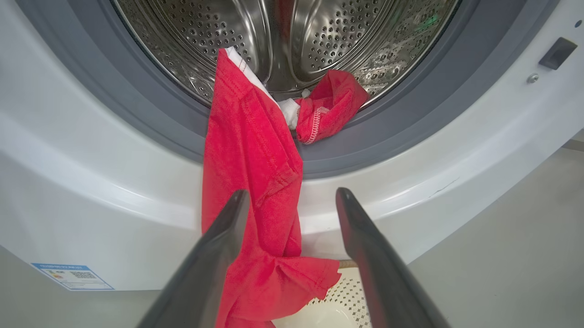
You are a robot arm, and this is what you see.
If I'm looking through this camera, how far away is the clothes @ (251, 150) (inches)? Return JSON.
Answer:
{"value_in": 7.4}
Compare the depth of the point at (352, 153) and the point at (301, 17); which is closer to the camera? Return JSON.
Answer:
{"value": "point at (352, 153)"}
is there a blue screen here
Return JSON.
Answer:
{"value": false}
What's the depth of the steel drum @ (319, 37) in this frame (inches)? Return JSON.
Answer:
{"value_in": 19.3}
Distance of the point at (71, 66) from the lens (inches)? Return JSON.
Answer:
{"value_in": 5.5}
